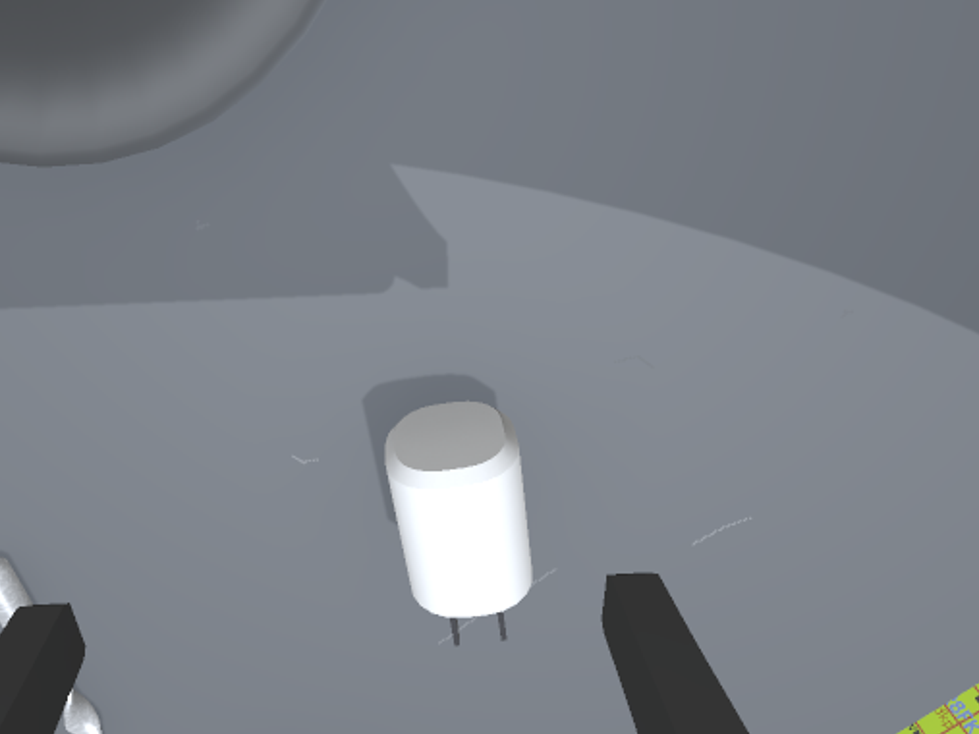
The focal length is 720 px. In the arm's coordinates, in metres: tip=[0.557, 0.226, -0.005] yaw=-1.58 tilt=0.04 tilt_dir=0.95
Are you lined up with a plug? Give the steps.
Plug: at (460, 510)
Spot straight below the gripper: (366, 340)
Error right in the image ≈ 0.020 m
Error up in the image ≈ -0.027 m
Image right, in the arm's axes = (cos(yaw), sin(yaw)) = (cos(-1.58), sin(-1.58)) = (-0.009, -1.000)
Image up, in the arm's axes = (-sin(yaw), cos(yaw)) = (1.000, -0.009)
Move = error right × image right + error up × image up = 0.020 × (-0.009, -1.000) + (-0.027) × (1.000, -0.009) = (-0.027, -0.020) m
New position = tip + move = (0.557, 0.226) + (-0.027, -0.020) = (0.530, 0.206) m
Distance to move = √((-0.027)² + (-0.020)²) = 0.034 m
Lined up (within 0.02 m)? 0.034 ≥ 0.02, so no
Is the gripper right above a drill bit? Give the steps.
Drill bit: at (4, 601)
Spot straight below the gripper: (366, 340)
Error right in the image ≈ -0.112 m
Error up in the image ≈ -0.076 m
Image right, in the arm's axes = (cos(yaw), sin(yaw)) = (cos(-1.58), sin(-1.58)) = (-0.009, -1.000)
Image up, in the arm's axes = (-sin(yaw), cos(yaw)) = (1.000, -0.009)
Move = error right × image right + error up × image up = -0.112 × (-0.009, -1.000) + (-0.076) × (1.000, -0.009) = (-0.075, 0.113) m
New position = tip + move = (0.557, 0.226) + (-0.075, 0.113) = (0.482, 0.339) m
Distance to move = √((-0.075)² + 0.113²) = 0.136 m
Lined up (within 0.02 m)? 0.136 ≥ 0.02, so no
